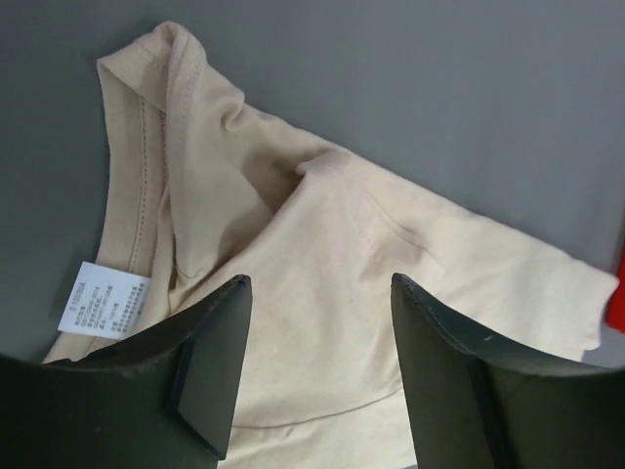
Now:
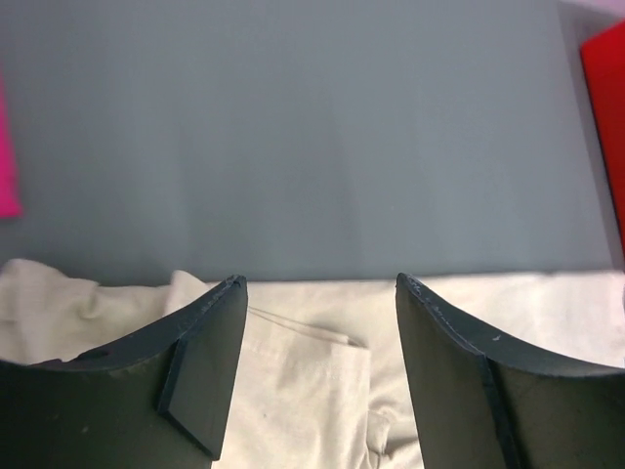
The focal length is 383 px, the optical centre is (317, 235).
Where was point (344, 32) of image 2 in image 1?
out of view
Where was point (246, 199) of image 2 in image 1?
[392, 69]
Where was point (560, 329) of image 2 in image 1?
[559, 308]
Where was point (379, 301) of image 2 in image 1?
[458, 228]
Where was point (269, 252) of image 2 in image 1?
[392, 137]
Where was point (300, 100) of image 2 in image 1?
out of view
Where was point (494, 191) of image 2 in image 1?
[568, 163]
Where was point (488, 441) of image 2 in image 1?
on the gripper
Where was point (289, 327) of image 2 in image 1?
[386, 222]
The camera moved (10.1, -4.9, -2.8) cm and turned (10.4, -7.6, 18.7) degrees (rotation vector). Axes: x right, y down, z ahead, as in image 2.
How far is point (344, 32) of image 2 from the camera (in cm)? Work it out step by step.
Same point in image 1: out of view, so can't triangulate
Depth ~ 33.8 cm
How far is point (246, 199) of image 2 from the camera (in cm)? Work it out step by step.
Same point in image 1: (392, 69)
Lens distortion: small
Without the rotation = (392, 69) rotated by (-10.4, 7.6, -18.7) degrees = (394, 120)
Shift in x = 394 - 246 = 148 px
Pixels from centre = 394 - 317 = 77 px
Depth = (focal length * move right - pixels from centre * move ahead) / shift = (383 * 10.1 - 77 * (-2.8)) / 148 = (3868.3 - (-215.6)) / 148 = 4083.9 / 148 = 27.6 cm
